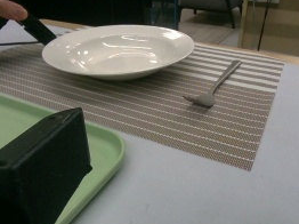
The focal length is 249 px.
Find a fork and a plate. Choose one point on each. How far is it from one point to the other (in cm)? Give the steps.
Fork: at (214, 88), depth: about 32.6 cm
Plate: at (116, 48), depth: about 41.9 cm
Difference across the image: about 17.3 cm
Depth difference = 41.9 - 32.6 = 9.3 cm
Distance = sqrt(difference across the image^2 + depth difference^2) = sqrt(17.3^2 + 9.3^2) = 19.6 cm
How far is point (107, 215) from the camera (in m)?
0.17
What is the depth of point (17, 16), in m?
0.34
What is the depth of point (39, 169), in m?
0.07
